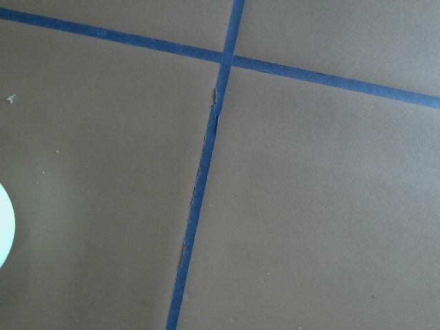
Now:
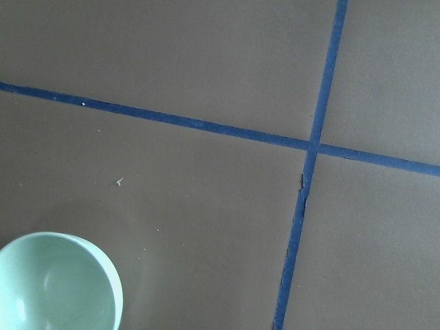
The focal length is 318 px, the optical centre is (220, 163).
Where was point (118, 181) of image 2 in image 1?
[10, 98]
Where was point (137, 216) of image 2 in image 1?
[33, 136]
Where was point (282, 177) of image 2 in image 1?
[194, 91]
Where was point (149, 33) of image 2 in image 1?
out of view
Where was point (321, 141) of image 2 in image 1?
[235, 53]
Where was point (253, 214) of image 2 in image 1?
[162, 132]
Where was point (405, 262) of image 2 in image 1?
[317, 178]
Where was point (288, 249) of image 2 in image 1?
[199, 168]
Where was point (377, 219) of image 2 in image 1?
[290, 135]
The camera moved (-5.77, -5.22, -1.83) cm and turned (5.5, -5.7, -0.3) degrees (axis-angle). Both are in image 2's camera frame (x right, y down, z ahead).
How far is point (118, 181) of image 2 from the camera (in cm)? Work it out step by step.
In image 1: (10, 98)
Lens distortion: small
With the camera's turn undone = (10, 98) rotated by (-5.5, 5.7, 0.3) degrees = (56, 131)
Disparity in x = 56 - 118 = -62 px
Pixels from centre = 56 - 220 = -164 px
Depth = (focal length · move right - pixels from centre · move ahead) / disparity = (318 · (-5.77) - (-164) · (-1.83)) / (-62) = (-1834.86 - 300.12) / (-62) = -2134.98 / (-62) = 34.4 cm
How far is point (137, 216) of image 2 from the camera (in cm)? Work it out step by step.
In image 1: (33, 136)
Lens distortion: small
With the camera's turn undone = (33, 136) rotated by (-5.5, 5.7, 0.3) degrees = (74, 166)
Disparity in x = 74 - 137 = -63 px
Pixels from centre = 74 - 220 = -146 px
Depth = (focal length · move right - pixels from centre · move ahead) / disparity = (318 · (-5.77) - (-146) · (-1.83)) / (-63) = (-1834.86 - 267.18) / (-63) = -2102.04 / (-63) = 33.4 cm
